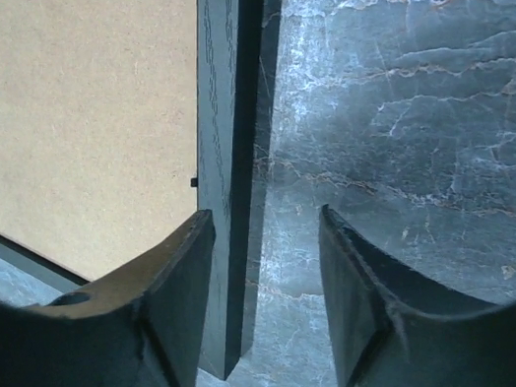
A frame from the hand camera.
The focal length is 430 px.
Are the gripper fingertips closer than 6 centimetres to the brown backing board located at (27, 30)? Answer in JSON.
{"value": false}
